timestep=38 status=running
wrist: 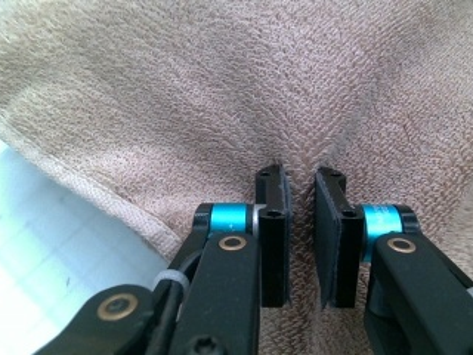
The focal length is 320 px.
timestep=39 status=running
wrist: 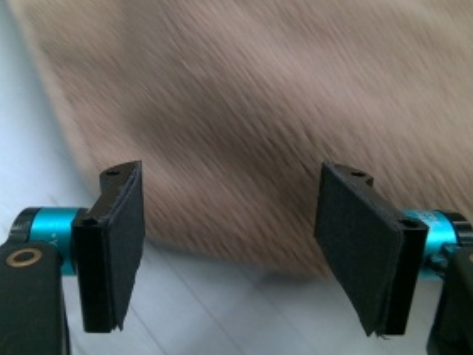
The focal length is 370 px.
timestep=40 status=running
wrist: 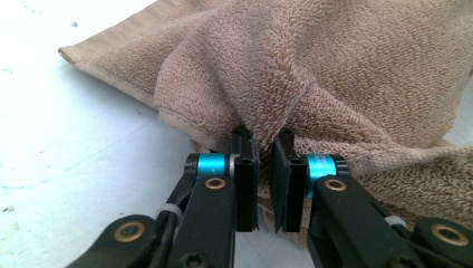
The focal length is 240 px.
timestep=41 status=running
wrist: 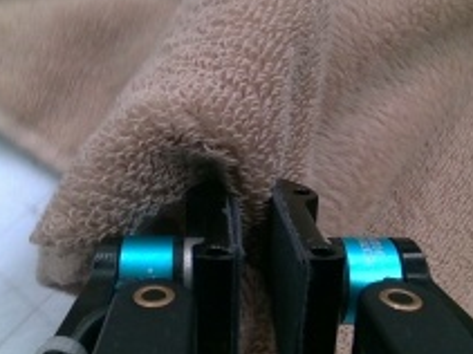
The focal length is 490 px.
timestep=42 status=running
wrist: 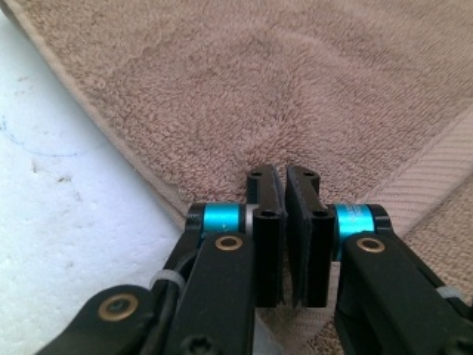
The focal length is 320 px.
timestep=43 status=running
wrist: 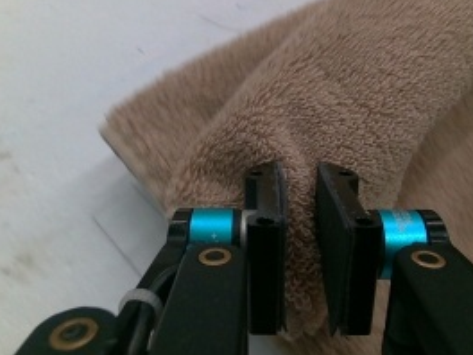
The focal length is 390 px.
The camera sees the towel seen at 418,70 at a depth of 5.3 inches.
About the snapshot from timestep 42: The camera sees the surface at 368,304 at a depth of 2.3 inches.
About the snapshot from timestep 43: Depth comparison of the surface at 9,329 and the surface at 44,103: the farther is the surface at 44,103.
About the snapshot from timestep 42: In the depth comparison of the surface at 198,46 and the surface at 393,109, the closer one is the surface at 393,109.
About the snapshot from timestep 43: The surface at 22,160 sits 6.7 inches from the camera.
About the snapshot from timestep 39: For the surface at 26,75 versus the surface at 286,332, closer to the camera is the surface at 286,332.
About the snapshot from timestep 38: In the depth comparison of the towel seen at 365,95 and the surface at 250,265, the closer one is the surface at 250,265.
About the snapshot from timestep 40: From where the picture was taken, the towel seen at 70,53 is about 6.5 inches away.
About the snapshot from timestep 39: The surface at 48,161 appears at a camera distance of 5.7 inches.
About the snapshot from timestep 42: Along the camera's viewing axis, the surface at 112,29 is 6.5 inches out.
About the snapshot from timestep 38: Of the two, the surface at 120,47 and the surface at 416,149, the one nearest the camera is the surface at 416,149.
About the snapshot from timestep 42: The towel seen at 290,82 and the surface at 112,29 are 3.7 inches apart.
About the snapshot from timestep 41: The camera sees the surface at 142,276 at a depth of 3.1 inches.
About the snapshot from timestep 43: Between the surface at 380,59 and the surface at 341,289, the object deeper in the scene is the surface at 380,59.
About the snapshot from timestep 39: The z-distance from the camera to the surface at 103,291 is 2.7 inches.
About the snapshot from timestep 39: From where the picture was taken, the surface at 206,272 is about 5.1 inches away.
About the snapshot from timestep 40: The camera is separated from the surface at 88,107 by 6.3 inches.
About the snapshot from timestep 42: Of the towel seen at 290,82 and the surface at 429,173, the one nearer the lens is the surface at 429,173.
